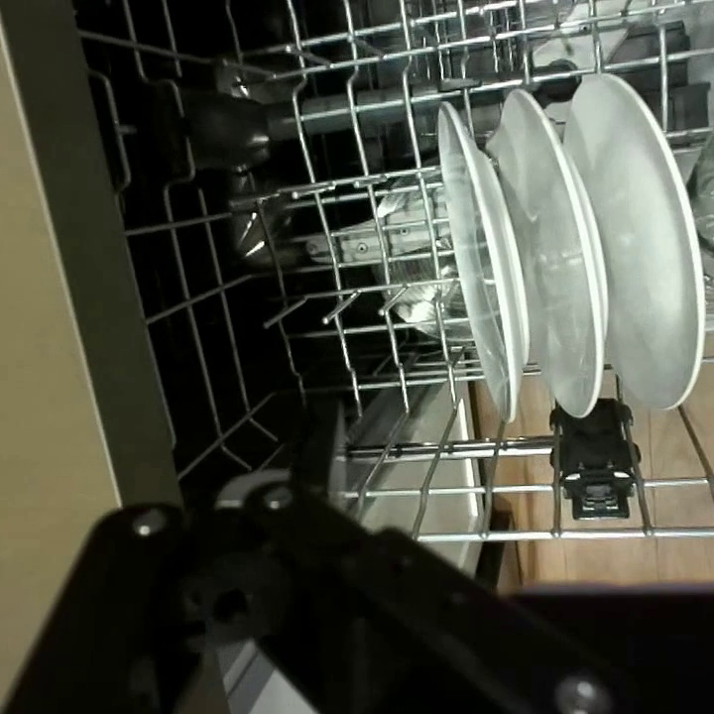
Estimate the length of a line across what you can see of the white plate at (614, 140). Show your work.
Physical span ≈ 18.2 cm
Opposite edges: (606, 75), (675, 405)
Span in pixels = √((675 - 606)² + (405 - 75)²) = 337 px
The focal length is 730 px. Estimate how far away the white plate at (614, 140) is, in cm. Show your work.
Depth = focal length · physical span / span in pixels = 730 · 18.2 / 337 = 39.4 cm
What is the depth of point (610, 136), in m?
0.398
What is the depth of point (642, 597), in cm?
9.6
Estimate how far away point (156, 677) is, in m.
0.088
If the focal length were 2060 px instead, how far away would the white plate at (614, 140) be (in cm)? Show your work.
Depth = focal length · physical span / span in pixels = 2060 · 18.2 / 337 = 111.3 cm
